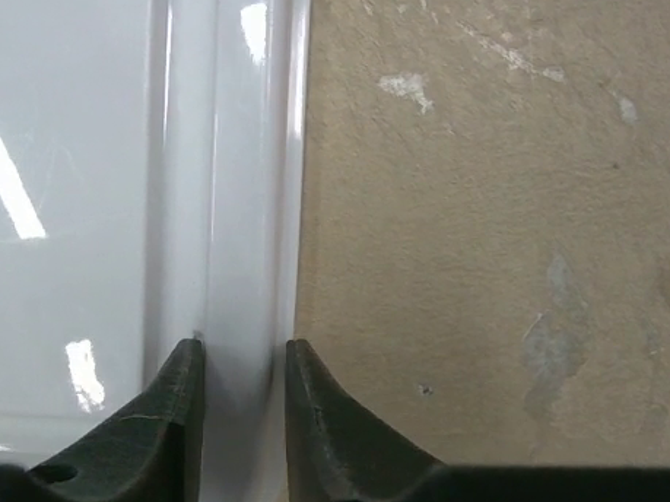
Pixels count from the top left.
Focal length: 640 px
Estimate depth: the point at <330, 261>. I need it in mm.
approx. 159 millimeters
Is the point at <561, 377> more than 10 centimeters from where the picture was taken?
yes
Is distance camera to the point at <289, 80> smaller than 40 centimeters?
yes
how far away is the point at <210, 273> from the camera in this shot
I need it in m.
approx. 0.150 meters
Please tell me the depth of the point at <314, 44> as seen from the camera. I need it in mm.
approx. 155 millimeters
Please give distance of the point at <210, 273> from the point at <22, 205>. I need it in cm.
approx. 4.8 centimeters
